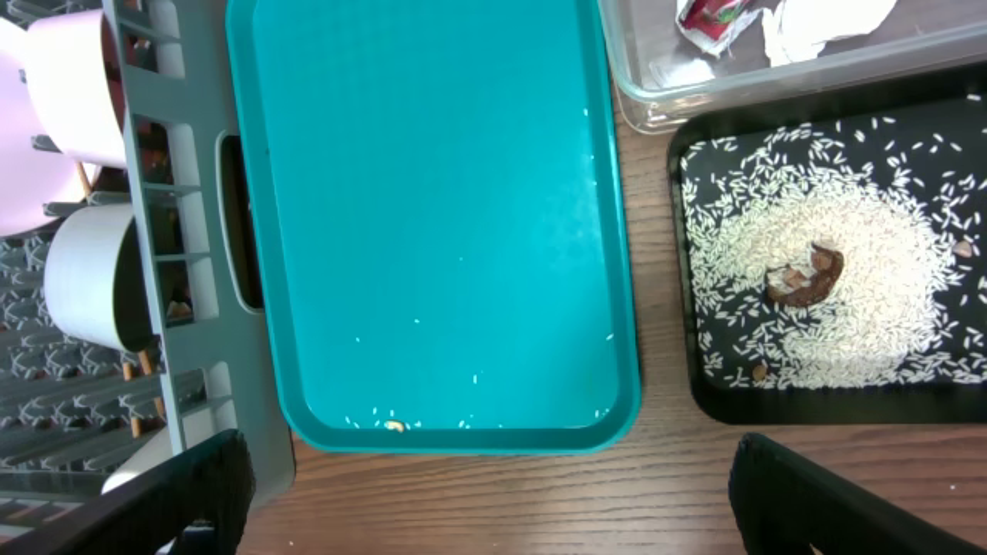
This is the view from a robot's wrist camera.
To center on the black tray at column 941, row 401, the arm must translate right.
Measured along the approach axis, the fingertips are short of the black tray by 7in.
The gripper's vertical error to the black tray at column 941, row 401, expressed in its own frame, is 5in down.
